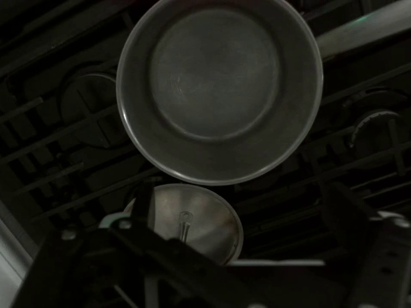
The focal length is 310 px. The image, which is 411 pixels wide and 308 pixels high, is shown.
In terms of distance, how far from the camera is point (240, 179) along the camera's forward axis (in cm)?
32.9

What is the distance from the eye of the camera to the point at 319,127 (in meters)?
0.456

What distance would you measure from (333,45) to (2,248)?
1.932 feet

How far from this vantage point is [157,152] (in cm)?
34.0

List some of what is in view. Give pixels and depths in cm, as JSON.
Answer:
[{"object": "grate", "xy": [7, 118], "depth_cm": 41.1}]

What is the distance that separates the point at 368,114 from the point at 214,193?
244mm

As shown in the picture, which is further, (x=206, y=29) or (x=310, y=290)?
(x=206, y=29)

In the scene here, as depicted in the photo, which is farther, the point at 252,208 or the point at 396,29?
the point at 252,208

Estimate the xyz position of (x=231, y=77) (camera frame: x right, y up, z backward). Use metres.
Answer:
(0.031, 0.092, -0.386)

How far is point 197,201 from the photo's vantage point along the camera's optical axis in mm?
460

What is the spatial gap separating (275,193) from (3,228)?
0.481 meters

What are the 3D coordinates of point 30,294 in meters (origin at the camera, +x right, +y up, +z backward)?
(-0.046, -0.037, -0.079)

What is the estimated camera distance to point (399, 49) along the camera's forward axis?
40.4cm

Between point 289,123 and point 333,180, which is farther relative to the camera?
point 333,180

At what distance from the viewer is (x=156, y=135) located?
36.4 centimetres

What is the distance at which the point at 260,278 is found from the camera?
91mm

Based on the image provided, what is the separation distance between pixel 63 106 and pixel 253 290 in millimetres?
404

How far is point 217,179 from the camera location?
0.335m
